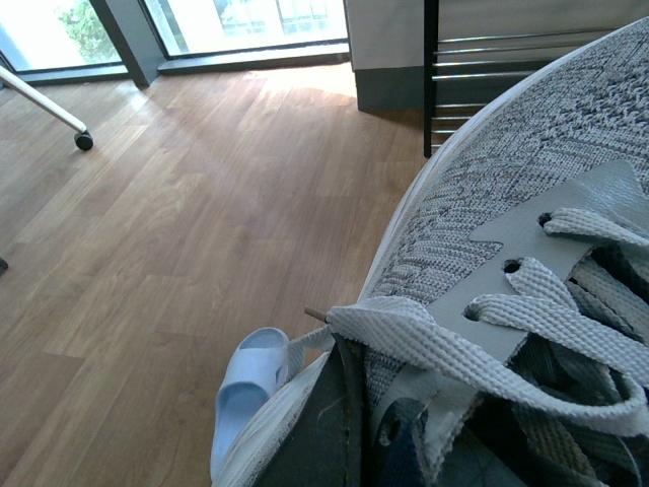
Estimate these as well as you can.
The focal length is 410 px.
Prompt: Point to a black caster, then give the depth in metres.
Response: <84, 140>, 1.291 meters

